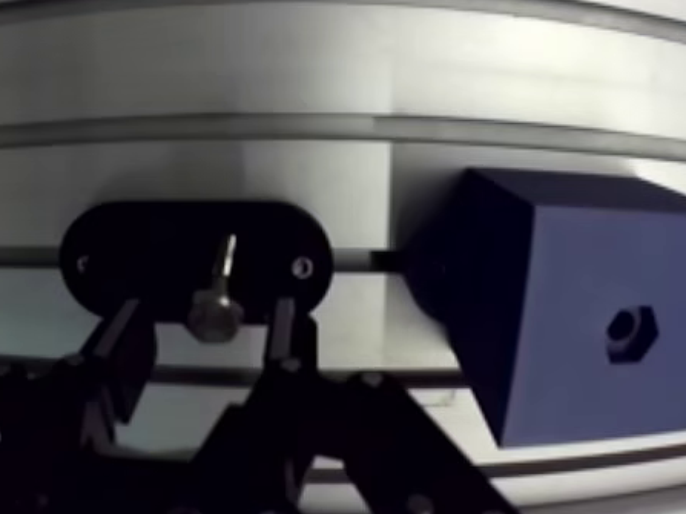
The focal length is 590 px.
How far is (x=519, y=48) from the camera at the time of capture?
0.201m

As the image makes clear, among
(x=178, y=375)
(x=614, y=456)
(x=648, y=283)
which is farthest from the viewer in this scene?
(x=614, y=456)

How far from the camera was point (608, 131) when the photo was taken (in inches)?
8.34

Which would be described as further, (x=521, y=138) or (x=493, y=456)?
(x=493, y=456)

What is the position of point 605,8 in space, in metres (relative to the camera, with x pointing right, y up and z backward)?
(0.105, 0.098, -0.202)

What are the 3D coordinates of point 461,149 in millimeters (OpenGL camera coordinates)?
(44, 39, -212)

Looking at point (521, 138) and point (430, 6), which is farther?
point (521, 138)

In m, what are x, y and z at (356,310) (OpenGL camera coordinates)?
(0.005, -0.021, -0.228)

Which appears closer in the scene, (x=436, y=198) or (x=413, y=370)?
(x=436, y=198)

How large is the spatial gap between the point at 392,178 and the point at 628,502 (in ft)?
0.692

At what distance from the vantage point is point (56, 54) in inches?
7.61

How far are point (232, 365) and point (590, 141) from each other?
0.171m

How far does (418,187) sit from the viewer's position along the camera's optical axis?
215 mm

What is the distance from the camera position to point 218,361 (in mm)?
232

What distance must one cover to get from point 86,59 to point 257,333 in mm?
125

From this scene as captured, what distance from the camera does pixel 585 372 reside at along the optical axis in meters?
0.161

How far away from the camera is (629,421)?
0.167 meters

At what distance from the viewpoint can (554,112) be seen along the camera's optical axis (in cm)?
20.8

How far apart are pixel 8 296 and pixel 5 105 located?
0.265 ft

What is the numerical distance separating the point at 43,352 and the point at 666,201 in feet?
0.807

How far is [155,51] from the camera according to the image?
0.643ft

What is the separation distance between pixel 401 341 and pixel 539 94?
110 mm

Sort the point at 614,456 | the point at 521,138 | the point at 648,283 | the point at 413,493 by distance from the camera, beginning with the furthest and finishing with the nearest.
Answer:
1. the point at 614,456
2. the point at 521,138
3. the point at 648,283
4. the point at 413,493
